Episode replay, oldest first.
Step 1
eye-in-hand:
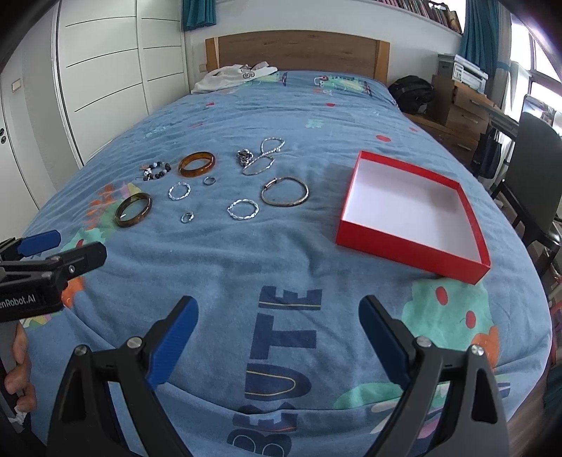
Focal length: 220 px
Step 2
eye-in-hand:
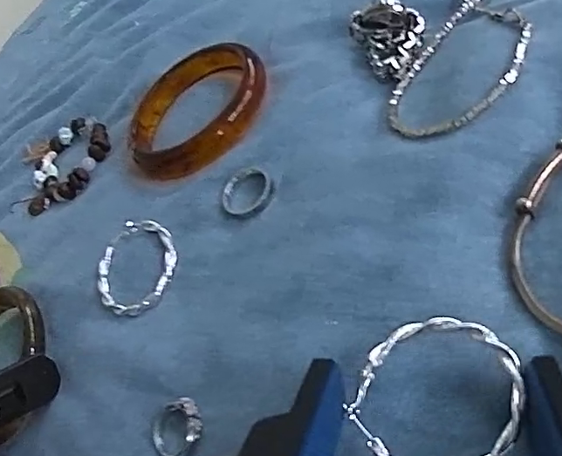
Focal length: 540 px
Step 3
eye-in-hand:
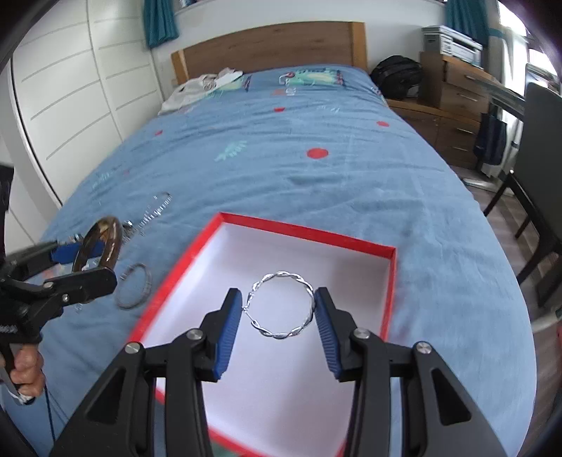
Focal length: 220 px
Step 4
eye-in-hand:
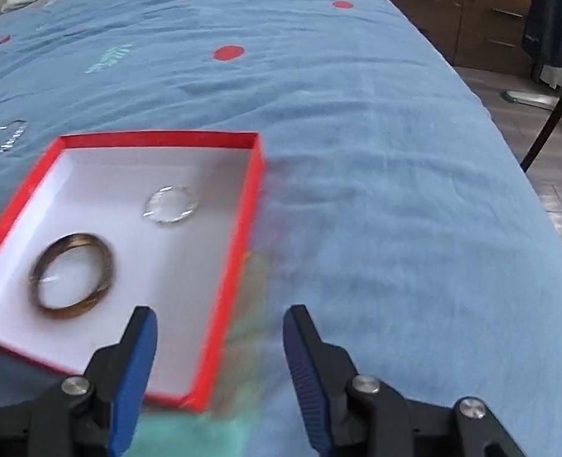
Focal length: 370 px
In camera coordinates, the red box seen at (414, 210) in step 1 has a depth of 28.8 centimeters.
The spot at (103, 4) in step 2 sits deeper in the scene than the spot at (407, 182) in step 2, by 32.3 centimeters.
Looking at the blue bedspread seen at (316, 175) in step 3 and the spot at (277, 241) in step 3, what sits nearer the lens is the spot at (277, 241) in step 3.
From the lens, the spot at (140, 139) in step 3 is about 78.0 centimeters away.
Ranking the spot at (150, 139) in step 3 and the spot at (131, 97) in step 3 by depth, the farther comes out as the spot at (131, 97) in step 3.
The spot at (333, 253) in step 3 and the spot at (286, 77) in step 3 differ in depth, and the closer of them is the spot at (333, 253) in step 3.
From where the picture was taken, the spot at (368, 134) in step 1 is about 51.5 centimeters away.
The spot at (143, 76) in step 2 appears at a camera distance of 30.1 centimeters.
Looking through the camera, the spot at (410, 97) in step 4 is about 38.3 centimeters away.
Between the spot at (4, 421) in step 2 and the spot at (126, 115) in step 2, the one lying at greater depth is the spot at (126, 115) in step 2.
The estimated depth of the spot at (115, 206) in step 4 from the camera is 29.3 centimeters.
